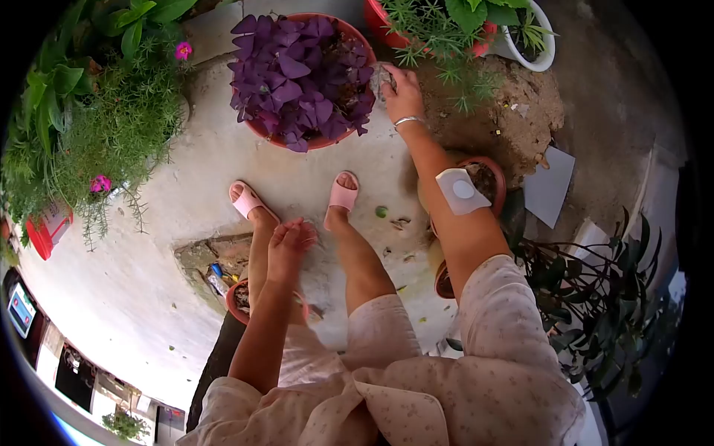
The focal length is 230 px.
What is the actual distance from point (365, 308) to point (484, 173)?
618 mm

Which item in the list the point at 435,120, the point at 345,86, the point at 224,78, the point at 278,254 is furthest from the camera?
the point at 435,120

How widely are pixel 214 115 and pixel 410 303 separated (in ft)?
4.898

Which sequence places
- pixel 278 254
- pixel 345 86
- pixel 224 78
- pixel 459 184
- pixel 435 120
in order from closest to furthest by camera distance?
pixel 459 184 < pixel 278 254 < pixel 345 86 < pixel 224 78 < pixel 435 120

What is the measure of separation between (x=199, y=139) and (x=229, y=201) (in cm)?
27.9

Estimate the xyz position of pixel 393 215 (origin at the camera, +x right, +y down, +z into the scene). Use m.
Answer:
(0.204, -0.017, 0.994)

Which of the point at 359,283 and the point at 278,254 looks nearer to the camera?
the point at 278,254

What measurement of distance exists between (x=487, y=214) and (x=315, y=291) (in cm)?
101.2

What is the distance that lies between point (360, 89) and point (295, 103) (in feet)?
0.712

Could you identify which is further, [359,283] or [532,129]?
[532,129]

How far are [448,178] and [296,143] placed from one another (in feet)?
1.043

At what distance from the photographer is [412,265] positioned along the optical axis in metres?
1.224

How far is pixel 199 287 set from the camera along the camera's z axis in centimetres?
103.1

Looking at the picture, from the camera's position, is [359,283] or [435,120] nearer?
[359,283]

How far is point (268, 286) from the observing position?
1.180ft

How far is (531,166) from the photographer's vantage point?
694mm

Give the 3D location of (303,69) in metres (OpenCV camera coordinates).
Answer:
(-0.065, -0.224, 0.286)

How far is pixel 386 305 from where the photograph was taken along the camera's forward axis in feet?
1.552

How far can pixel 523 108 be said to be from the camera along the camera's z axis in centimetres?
56.6

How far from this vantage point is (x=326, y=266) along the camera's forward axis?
1053 millimetres

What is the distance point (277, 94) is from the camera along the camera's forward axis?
32.9 centimetres

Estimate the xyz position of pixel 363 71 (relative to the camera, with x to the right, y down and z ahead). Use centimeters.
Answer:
(3.2, -27.2, 36.0)

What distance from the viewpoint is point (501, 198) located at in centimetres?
72.2
